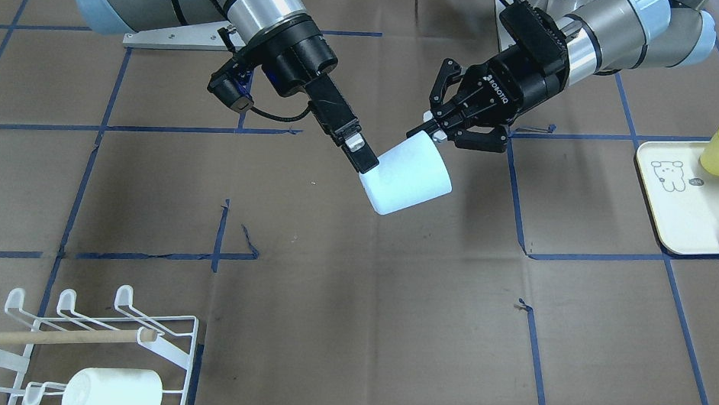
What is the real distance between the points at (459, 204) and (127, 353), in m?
0.548
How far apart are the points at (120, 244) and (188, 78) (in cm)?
34.3
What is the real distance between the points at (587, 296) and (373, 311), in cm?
33.5
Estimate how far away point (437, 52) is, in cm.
107.8
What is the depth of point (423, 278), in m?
0.840
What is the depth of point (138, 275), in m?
0.821
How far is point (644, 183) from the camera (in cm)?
94.1
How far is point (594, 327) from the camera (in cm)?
81.3
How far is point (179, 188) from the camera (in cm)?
90.0
